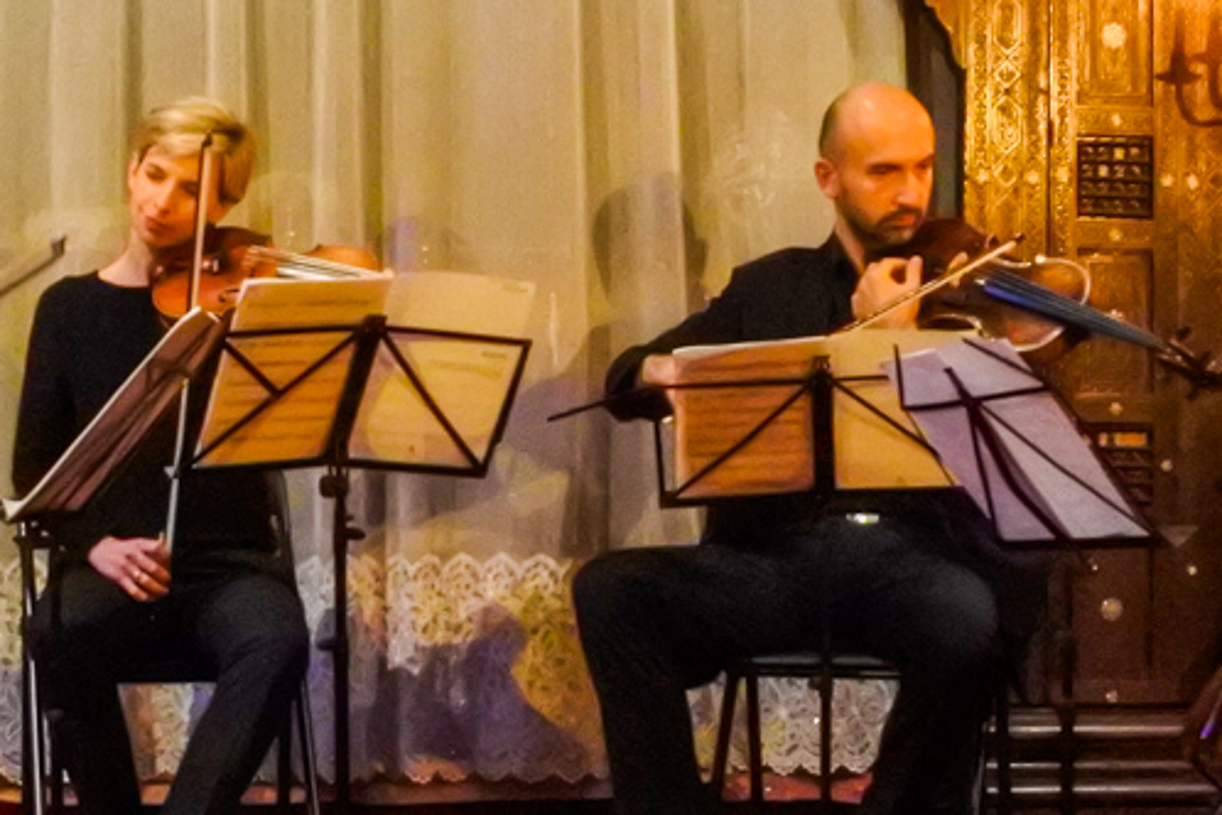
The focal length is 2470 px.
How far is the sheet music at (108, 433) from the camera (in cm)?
344.9
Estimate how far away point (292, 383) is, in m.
3.586
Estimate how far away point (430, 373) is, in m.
3.922
